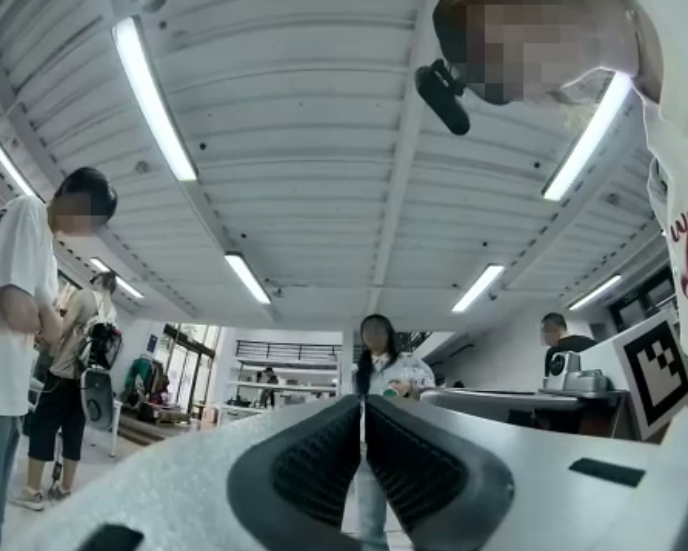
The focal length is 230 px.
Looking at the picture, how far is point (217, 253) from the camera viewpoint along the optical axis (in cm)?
298.0

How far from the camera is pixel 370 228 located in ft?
8.369

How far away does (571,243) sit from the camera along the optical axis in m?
2.409

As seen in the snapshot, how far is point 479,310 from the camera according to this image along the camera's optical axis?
4.030m

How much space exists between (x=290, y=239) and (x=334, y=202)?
2.586 feet

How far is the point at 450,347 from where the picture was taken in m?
5.144

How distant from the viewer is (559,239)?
2.169m

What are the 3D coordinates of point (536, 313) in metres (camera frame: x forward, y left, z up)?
(3.555, -3.645, -0.701)

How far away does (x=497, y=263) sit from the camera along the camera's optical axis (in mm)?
2306

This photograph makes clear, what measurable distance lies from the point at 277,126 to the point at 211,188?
0.967 m

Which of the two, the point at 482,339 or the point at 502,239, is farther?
the point at 482,339

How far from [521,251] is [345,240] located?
243.9 centimetres

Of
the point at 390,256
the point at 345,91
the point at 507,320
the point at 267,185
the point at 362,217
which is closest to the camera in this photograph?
the point at 345,91

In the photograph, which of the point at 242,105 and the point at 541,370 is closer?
the point at 242,105

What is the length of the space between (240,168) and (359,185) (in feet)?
3.574

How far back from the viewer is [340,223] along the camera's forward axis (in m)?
2.506

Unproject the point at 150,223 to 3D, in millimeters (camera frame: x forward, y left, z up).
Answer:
(2477, 2457, 663)

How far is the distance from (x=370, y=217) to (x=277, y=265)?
1.506 meters

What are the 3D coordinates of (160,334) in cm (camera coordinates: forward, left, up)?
(530.9, 494.0, -154.1)

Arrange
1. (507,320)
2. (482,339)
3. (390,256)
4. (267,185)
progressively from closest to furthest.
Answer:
1. (267,185)
2. (390,256)
3. (507,320)
4. (482,339)

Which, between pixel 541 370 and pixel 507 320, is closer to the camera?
pixel 541 370

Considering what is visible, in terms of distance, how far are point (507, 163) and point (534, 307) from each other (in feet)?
10.950

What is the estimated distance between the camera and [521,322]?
3.820 metres
